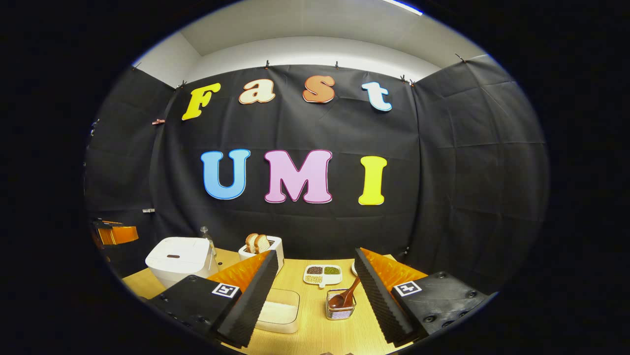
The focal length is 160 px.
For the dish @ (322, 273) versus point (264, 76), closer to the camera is the dish @ (322, 273).
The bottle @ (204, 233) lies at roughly 23.3 inches from the camera.
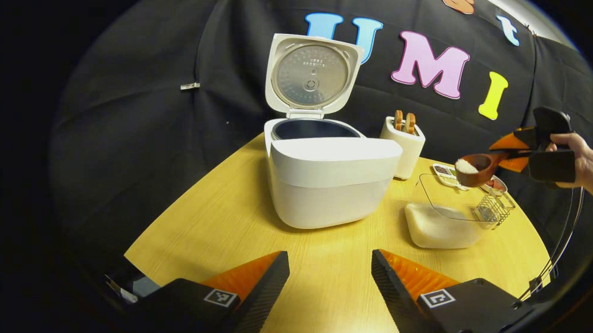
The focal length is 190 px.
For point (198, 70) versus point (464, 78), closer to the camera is point (464, 78).
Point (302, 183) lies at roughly 10.5 inches from the camera.
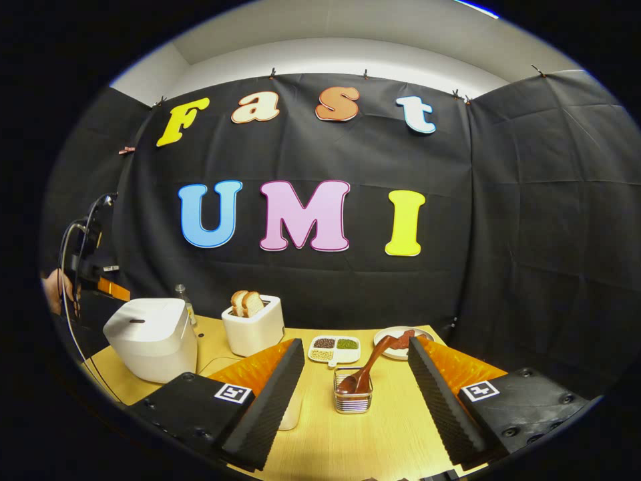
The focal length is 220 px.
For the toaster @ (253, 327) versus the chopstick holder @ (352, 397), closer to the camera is the chopstick holder.
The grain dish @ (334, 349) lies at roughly 23.1 inches from the camera.
